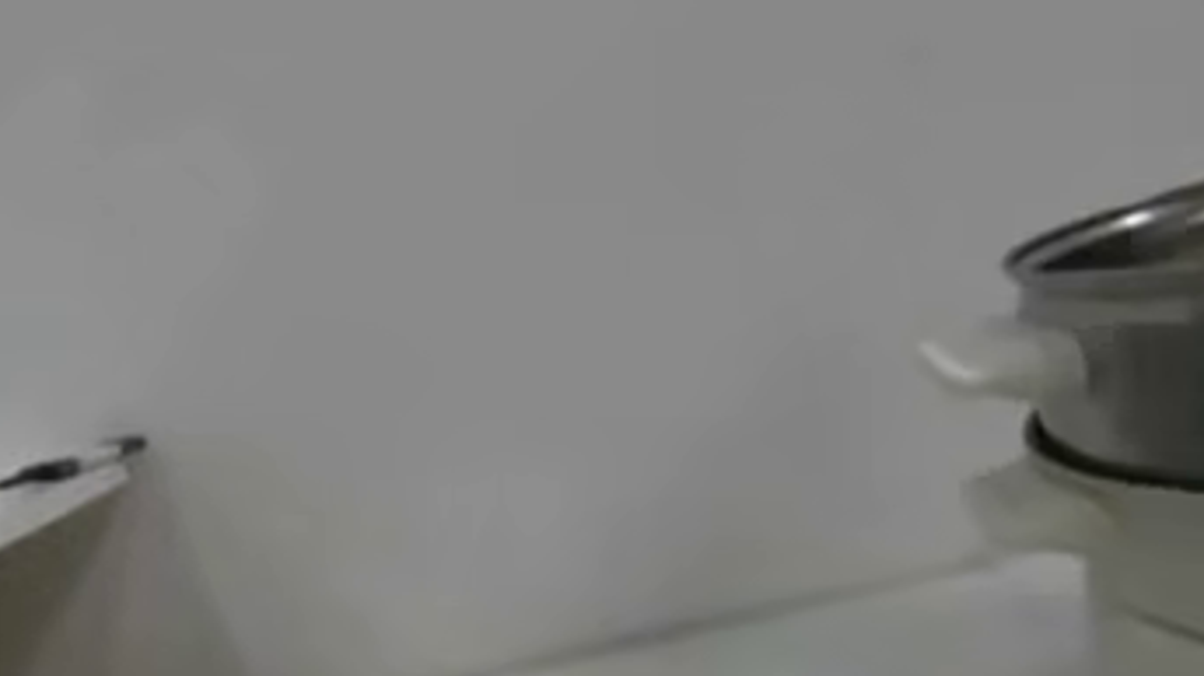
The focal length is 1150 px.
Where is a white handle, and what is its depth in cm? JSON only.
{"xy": [1016, 362], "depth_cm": 41.5}
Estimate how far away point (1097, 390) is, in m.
0.40
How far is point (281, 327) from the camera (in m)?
0.77
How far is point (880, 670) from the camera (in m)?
0.64
